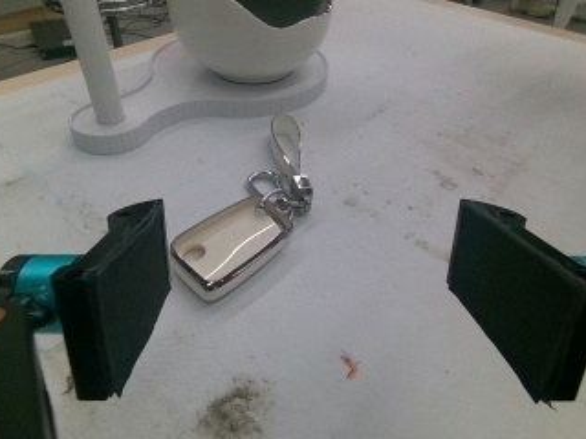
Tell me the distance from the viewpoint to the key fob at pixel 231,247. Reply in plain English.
The key fob at pixel 231,247 appears at a camera distance of 0.212 m.
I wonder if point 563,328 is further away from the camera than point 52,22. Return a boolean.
False
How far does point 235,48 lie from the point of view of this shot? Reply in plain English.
From the lens, point 235,48 is about 0.304 m away.
